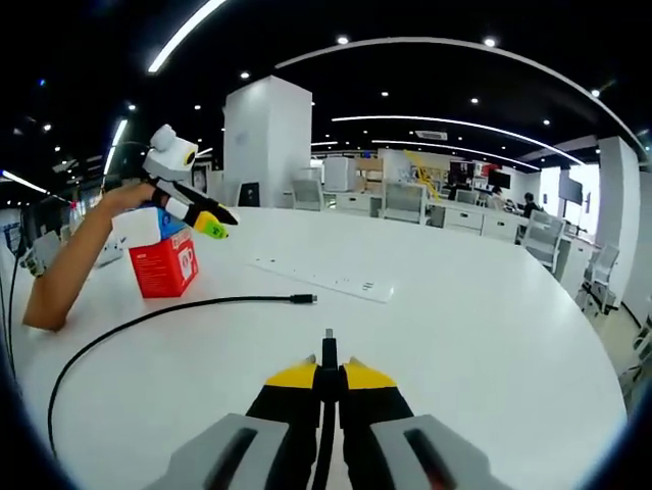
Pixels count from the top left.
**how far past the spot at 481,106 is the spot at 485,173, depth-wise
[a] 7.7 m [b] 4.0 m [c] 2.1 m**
[c] 2.1 m

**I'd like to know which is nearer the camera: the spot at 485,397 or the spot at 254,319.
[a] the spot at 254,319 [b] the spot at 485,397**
[b] the spot at 485,397

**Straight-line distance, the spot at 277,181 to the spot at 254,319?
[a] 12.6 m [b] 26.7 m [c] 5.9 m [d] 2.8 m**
[d] 2.8 m

